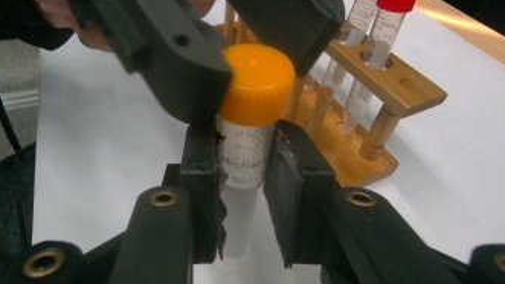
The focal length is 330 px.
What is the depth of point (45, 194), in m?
0.250
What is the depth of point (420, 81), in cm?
21.4
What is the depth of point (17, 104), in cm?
121.2
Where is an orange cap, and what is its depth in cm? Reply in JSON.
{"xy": [254, 103], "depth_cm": 6.5}
